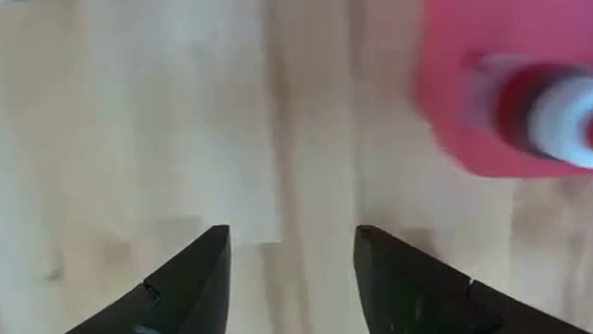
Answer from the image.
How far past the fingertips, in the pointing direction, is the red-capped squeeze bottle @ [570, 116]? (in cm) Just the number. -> 4.4
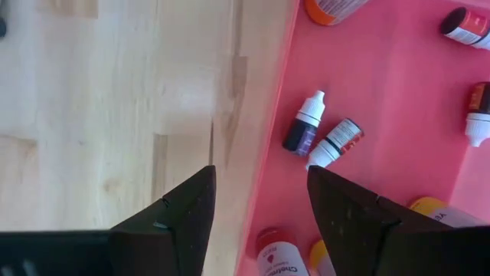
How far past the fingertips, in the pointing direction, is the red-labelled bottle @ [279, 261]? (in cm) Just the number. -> 3.0
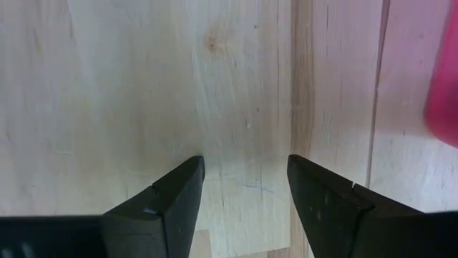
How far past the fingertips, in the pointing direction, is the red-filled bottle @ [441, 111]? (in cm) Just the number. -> 1.5
